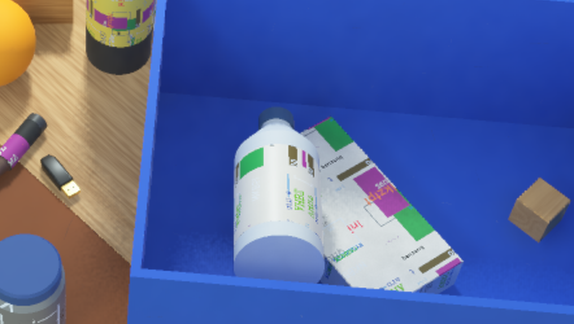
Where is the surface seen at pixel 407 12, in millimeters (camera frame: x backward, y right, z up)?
(-1253, 99, 124)

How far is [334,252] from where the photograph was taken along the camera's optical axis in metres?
1.227

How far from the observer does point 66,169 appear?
1292 mm

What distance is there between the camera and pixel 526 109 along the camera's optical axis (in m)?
1.357

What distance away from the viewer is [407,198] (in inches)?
51.67

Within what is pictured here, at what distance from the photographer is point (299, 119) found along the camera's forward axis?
1348 millimetres

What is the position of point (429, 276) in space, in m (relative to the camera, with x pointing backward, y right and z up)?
(-1.225, 0.115, -0.093)

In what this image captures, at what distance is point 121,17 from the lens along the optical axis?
4.241ft

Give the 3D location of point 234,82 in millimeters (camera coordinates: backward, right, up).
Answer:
(-1334, -47, 71)

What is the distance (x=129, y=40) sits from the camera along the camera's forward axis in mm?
1321

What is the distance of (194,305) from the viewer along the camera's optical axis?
1.073 meters

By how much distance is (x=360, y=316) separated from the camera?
3.542 ft
